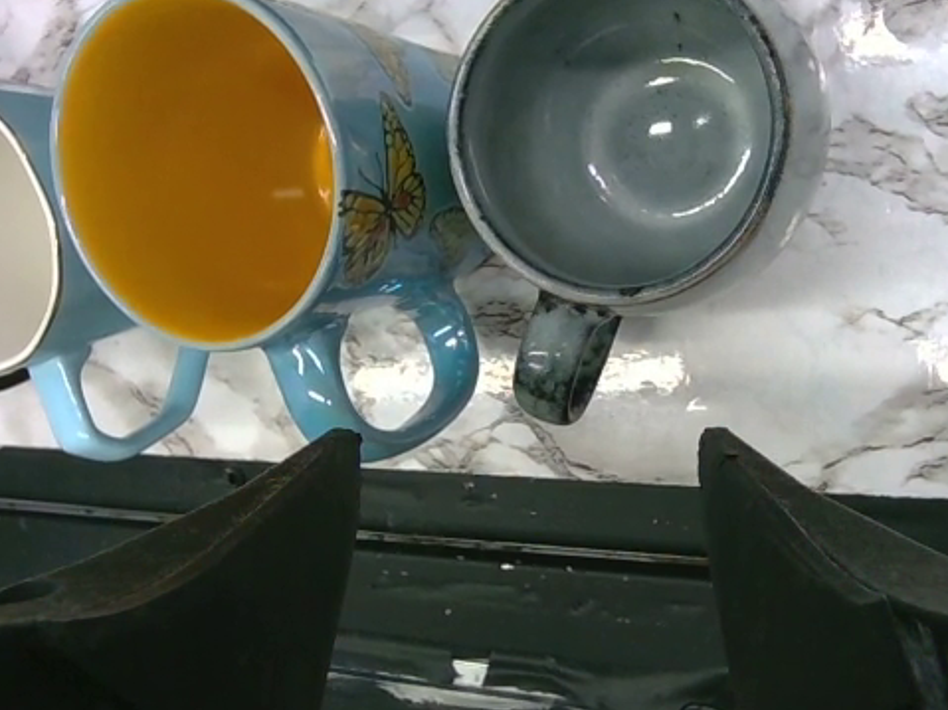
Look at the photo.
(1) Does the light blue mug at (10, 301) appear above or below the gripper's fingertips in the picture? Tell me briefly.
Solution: In the picture, the light blue mug at (10, 301) is above the gripper's fingertips.
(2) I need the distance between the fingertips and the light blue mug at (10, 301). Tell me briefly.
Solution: Around 18.6 cm, I'd say.
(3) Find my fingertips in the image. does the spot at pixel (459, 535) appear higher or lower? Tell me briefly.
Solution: In the image, the spot at pixel (459, 535) appears lower than the fingertips.
